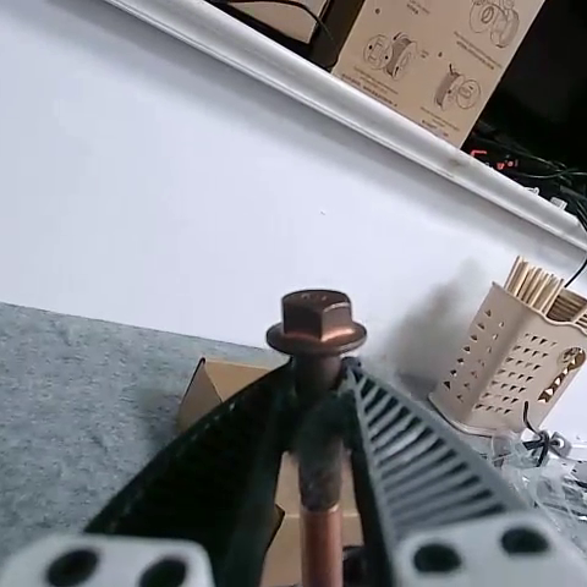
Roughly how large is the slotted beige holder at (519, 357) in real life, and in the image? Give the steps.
Real size ≈ 15.2 cm
Opposite edges: (478, 433), (544, 315)
Size in the image = √((544 - 478)² + (433 - 315)²) = 135 px
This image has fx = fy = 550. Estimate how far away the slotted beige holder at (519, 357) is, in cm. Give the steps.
Distance from the camera = focal length · real size / size in the image = 550 · 15.2 / 135 = 61.9 cm
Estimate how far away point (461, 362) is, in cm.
62.2
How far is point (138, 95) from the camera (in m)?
0.409
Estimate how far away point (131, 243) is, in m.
0.454
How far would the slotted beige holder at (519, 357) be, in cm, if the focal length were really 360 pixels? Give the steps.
Distance from the camera = focal length · real size / size in the image = 360 · 15.2 / 135 = 40.5 cm
